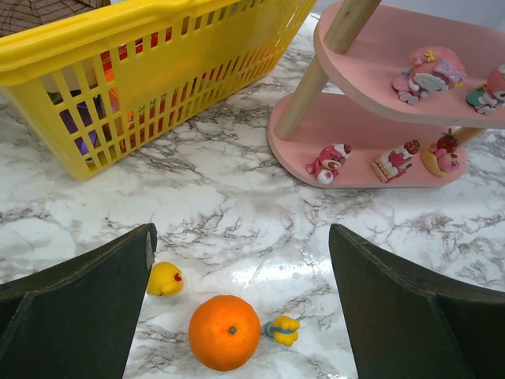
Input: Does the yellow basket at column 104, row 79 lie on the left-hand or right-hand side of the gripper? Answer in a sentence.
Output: To grasp the yellow basket, the jaws have to slide left.
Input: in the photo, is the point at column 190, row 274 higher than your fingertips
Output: No.
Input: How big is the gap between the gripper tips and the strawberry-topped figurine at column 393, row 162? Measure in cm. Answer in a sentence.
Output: The separation between the fingertips and the strawberry-topped figurine at column 393, row 162 measures 39.2 cm.
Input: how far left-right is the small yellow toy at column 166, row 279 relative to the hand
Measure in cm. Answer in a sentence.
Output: The arm's lateral step to align the jaws with the small yellow toy at column 166, row 279 is 8.6 cm left.
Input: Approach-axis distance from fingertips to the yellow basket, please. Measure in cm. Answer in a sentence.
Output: The approach depth from the fingertips to the yellow basket is about 15.7 cm.
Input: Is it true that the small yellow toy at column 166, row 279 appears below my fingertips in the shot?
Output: Yes.
